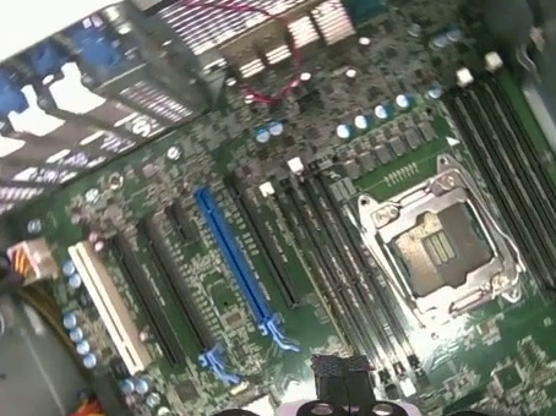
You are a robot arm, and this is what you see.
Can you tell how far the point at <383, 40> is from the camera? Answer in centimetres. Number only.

29.8

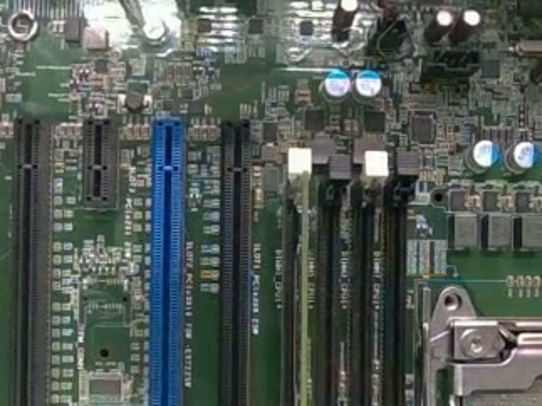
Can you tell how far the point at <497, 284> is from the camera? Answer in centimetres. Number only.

20.5

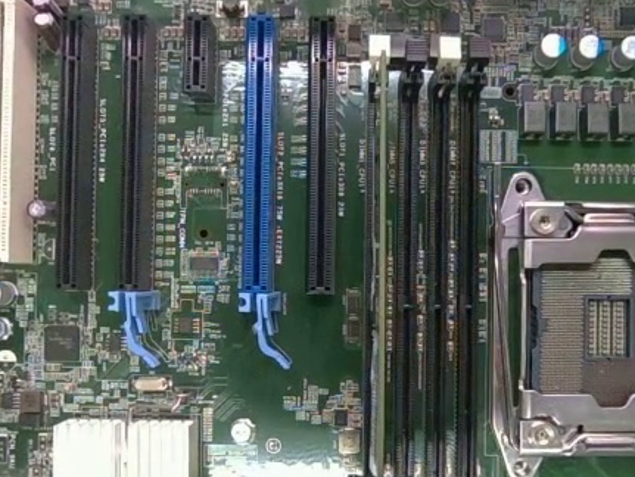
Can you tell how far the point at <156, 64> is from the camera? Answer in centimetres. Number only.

20.4

